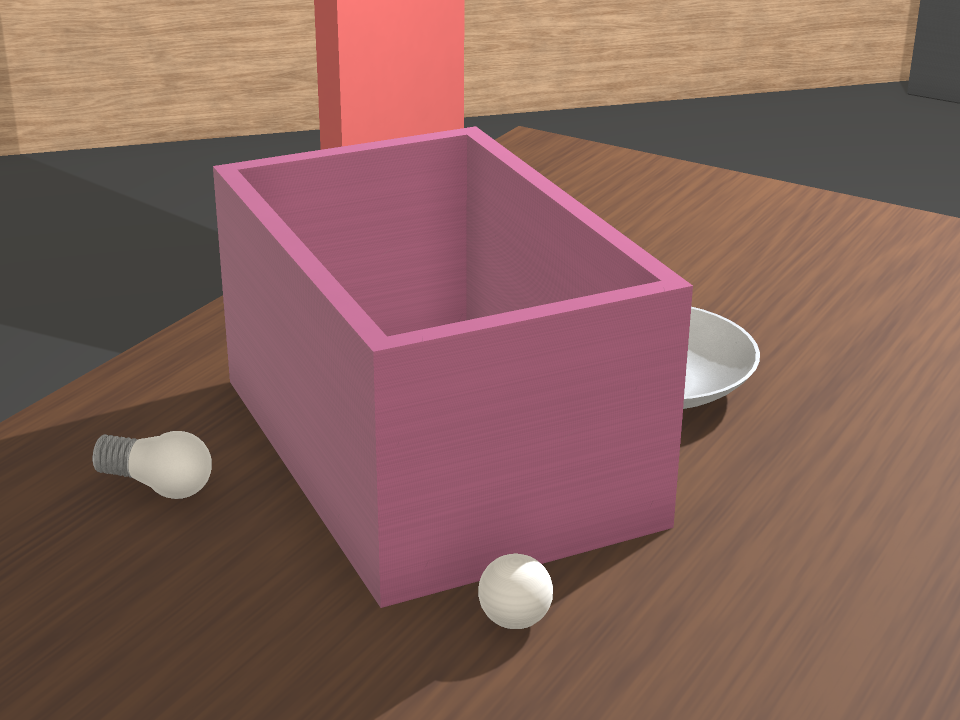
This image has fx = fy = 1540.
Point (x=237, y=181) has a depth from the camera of 41 inches.
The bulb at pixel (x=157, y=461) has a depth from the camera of 38 inches.
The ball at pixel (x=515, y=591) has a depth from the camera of 34 inches.
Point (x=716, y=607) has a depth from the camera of 36 inches.
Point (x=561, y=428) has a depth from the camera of 35 inches.
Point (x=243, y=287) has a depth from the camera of 41 inches.
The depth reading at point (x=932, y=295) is 50 inches.
